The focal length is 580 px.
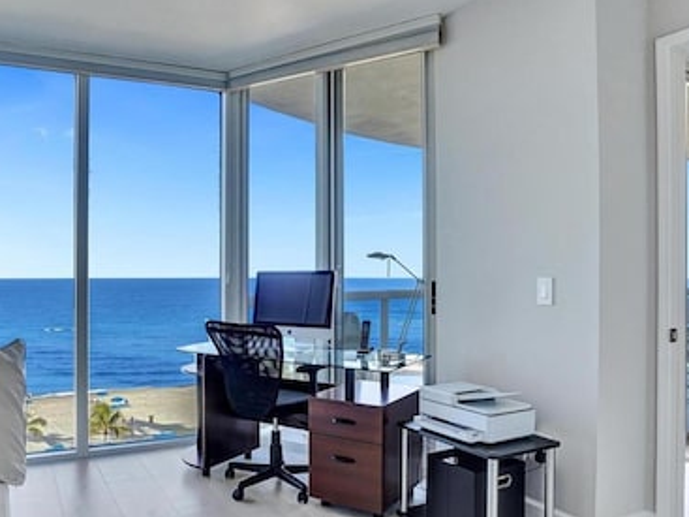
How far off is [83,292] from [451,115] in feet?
7.96

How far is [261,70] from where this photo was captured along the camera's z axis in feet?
12.7

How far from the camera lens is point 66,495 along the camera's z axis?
9.31 feet

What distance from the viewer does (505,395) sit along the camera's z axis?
2691 mm

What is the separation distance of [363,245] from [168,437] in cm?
184

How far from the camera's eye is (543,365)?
2746mm

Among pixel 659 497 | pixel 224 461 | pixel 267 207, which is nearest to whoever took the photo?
pixel 659 497

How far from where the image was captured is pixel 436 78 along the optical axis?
3327 millimetres

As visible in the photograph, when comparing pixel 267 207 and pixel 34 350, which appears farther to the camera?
pixel 267 207

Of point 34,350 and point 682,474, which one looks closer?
point 682,474

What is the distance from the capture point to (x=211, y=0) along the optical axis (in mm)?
2949

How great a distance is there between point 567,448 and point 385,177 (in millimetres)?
1805

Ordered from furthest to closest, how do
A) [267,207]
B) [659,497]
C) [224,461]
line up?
[267,207], [224,461], [659,497]

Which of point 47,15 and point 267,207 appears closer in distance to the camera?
point 47,15

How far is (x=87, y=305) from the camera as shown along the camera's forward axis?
3494 mm

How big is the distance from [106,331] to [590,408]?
2.79m

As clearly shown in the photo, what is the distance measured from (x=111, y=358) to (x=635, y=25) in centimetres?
336

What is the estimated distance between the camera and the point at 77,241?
3494 mm

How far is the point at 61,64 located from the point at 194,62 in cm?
84

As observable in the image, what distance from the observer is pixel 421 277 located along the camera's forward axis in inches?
135

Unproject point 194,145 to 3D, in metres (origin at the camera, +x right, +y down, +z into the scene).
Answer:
(-1.09, -0.81, 4.11)

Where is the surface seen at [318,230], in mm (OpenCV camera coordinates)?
(-186, -181, 3803)

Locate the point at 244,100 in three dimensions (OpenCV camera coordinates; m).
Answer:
(-0.71, -1.10, 4.02)
